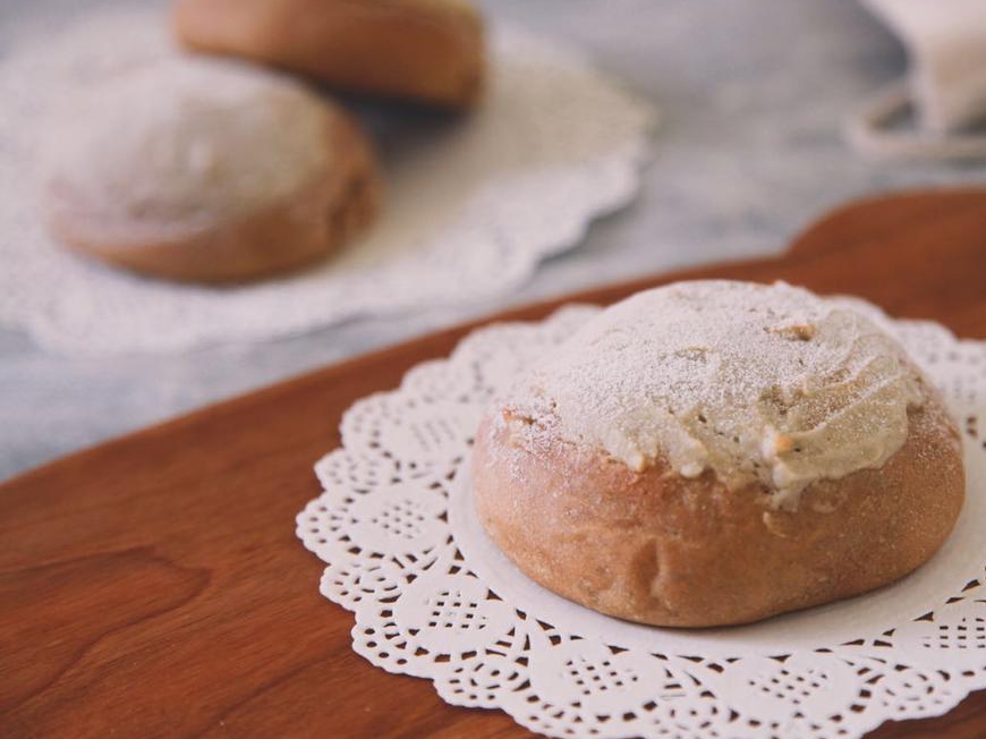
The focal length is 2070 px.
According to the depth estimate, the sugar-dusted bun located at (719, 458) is 39.9 cm from the camera.
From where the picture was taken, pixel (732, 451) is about 40.1 cm away.
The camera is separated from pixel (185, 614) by 40.7 cm.
